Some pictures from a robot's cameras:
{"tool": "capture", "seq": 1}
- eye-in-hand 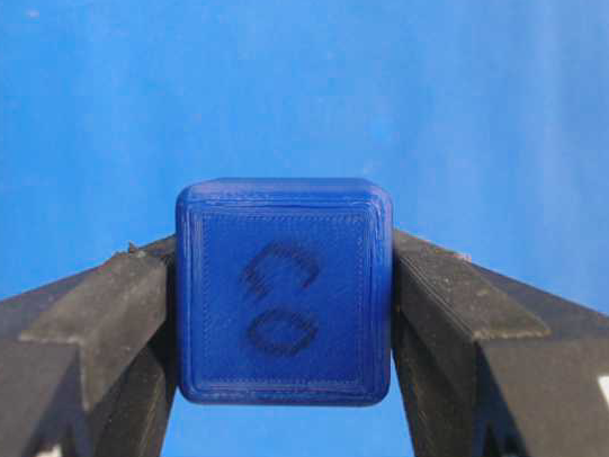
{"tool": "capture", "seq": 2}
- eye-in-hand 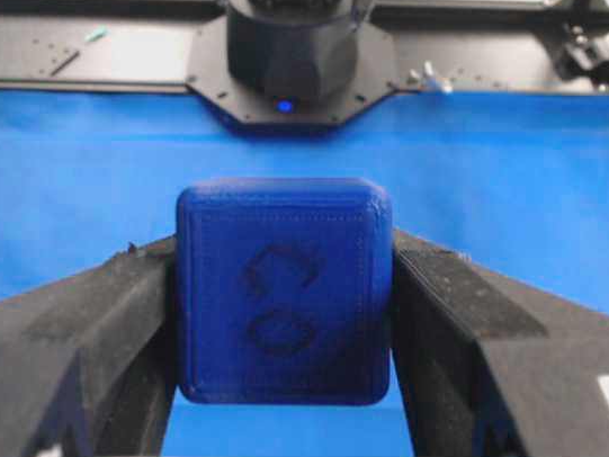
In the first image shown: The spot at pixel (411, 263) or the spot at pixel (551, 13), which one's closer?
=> The spot at pixel (411, 263), it seems.
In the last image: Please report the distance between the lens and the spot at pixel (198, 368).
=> Roughly 0.131 meters.
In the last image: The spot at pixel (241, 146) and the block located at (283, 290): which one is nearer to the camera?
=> It's the block located at (283, 290).
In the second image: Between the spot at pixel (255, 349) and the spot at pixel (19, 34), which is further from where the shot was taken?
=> The spot at pixel (19, 34) is farther.
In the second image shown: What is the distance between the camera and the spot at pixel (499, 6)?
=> About 0.790 meters.
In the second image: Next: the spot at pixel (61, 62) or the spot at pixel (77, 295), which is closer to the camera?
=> The spot at pixel (77, 295), I think.
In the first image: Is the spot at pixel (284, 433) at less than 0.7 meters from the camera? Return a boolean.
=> true
